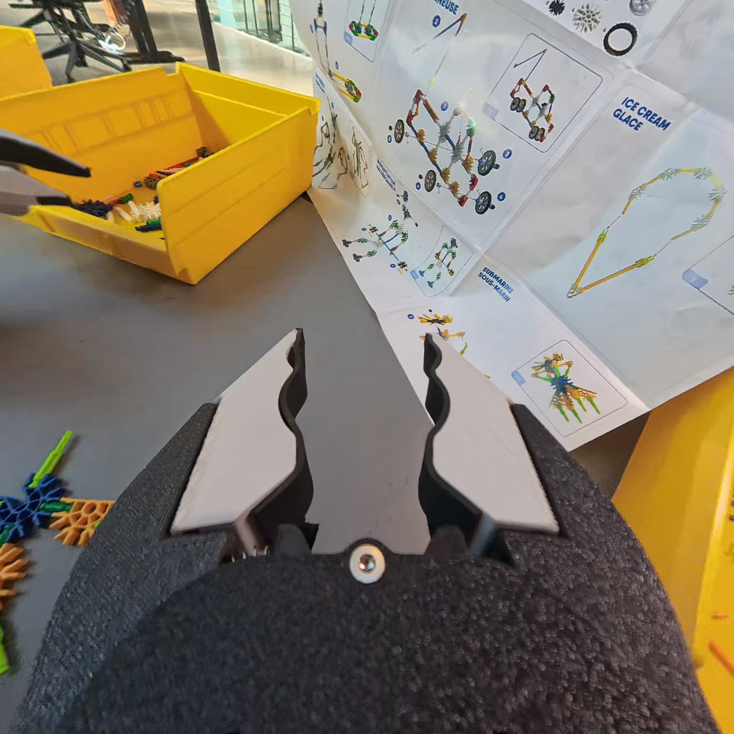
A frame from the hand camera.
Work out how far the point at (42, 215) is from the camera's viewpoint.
From the lens, the point at (42, 215) is about 277mm away.
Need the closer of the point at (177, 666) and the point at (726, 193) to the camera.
In this photo, of the point at (177, 666) and the point at (726, 193), the one closer to the camera is the point at (177, 666).
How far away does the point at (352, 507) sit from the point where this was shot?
The distance between the lens and the point at (352, 507) is 204mm.
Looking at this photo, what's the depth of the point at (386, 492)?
From the viewpoint of this photo, the point at (386, 492) is 212mm away.
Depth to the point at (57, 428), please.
From the look of it, the point at (57, 428) is 212mm from the camera.
